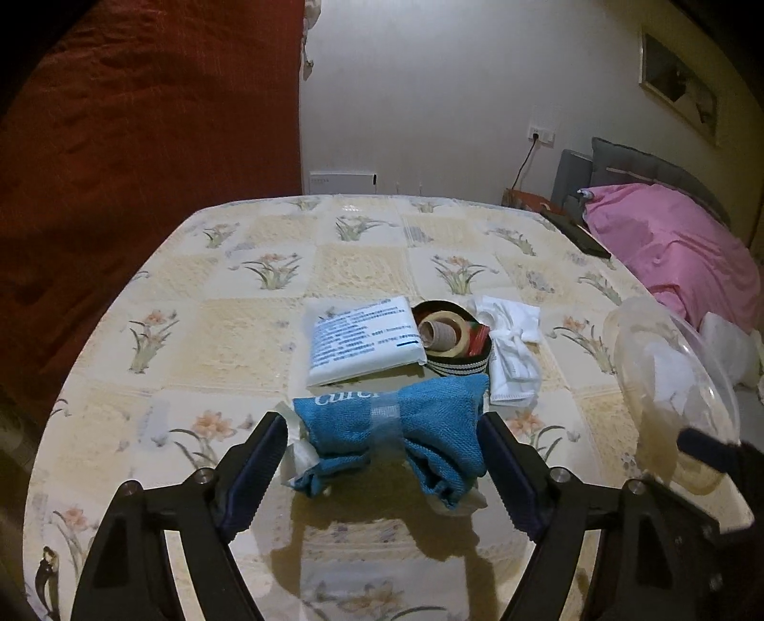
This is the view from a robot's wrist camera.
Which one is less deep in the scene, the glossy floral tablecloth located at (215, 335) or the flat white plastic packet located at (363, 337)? the flat white plastic packet
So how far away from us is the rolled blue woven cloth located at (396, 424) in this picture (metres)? approx. 0.120 metres
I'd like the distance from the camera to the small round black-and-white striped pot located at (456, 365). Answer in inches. approx. 7.6 inches
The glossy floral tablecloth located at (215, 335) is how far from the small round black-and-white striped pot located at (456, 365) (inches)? approx. 7.7 inches
